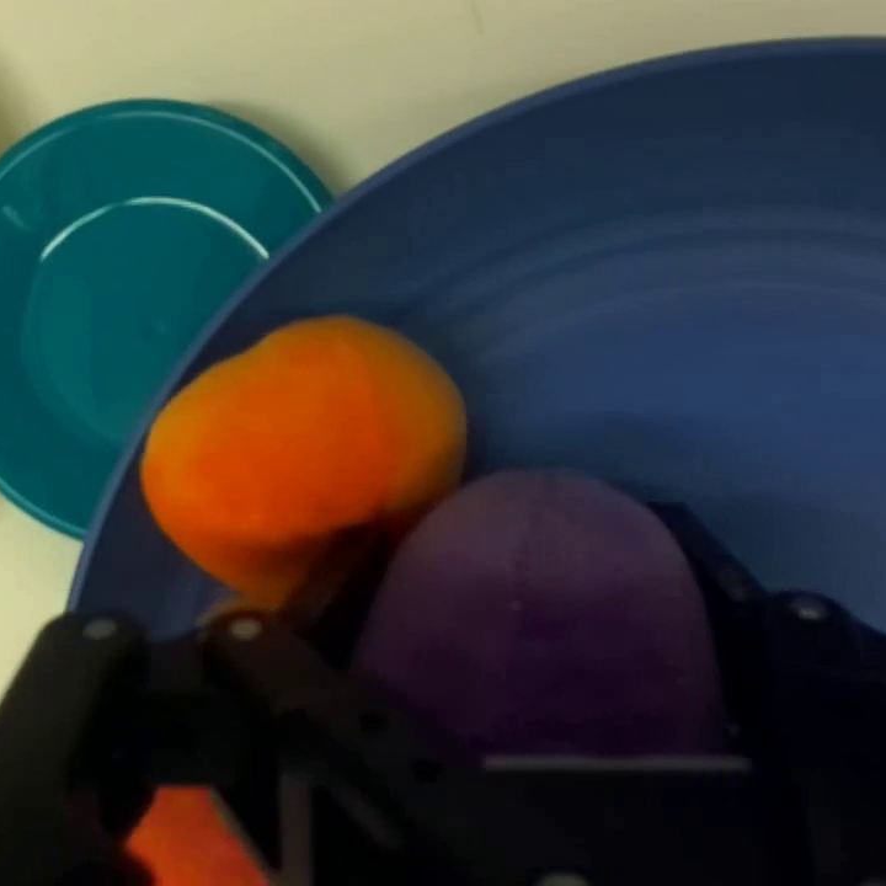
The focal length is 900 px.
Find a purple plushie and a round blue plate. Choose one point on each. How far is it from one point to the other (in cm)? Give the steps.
Purple plushie: at (533, 631), depth ≈ 12.0 cm
Round blue plate: at (139, 204), depth ≈ 20.2 cm
Gap in the image plane ≈ 10.5 cm
Depth gap = 20.2 - 12.0 = 8.2 cm
Total distance = √(gap in the image plane² + depth gap²) = √(10.5² + 8.2²) = 13.3 cm
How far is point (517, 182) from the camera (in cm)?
16.6
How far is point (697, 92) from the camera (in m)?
0.153
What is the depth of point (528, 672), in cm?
11.6
